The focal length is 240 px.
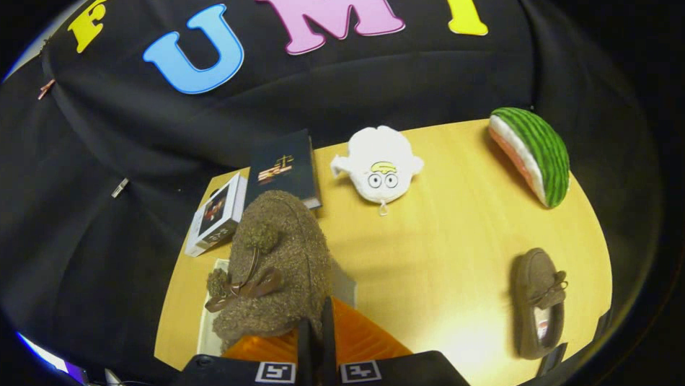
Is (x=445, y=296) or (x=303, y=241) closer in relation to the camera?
(x=303, y=241)

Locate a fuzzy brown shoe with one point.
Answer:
(276, 267)

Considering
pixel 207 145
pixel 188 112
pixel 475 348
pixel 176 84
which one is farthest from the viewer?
pixel 207 145

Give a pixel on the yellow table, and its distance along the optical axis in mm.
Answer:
(449, 252), 396 mm

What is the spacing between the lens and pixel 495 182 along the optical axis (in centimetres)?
46.3

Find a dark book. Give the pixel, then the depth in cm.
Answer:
(285, 167), 50.8 cm

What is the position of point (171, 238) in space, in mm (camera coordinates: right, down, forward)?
(-740, 221, 816)

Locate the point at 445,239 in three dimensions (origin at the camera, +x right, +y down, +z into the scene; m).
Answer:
(0.199, 0.100, 0.417)

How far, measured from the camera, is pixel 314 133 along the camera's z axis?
2.452ft

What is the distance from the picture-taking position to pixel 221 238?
0.50 m

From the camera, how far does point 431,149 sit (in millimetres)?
593

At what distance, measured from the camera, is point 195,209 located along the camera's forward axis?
2.814 ft

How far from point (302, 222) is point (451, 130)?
0.63m

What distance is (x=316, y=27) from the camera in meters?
0.48

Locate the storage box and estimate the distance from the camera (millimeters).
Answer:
(204, 328), 246 millimeters

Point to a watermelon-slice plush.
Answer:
(534, 152)

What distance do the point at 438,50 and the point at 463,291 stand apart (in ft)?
2.38

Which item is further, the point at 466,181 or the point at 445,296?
the point at 466,181

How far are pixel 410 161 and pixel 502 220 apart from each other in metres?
0.24

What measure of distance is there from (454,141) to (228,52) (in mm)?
690

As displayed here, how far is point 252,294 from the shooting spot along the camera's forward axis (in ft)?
0.35

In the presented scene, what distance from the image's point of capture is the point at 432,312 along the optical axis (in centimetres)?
32.8
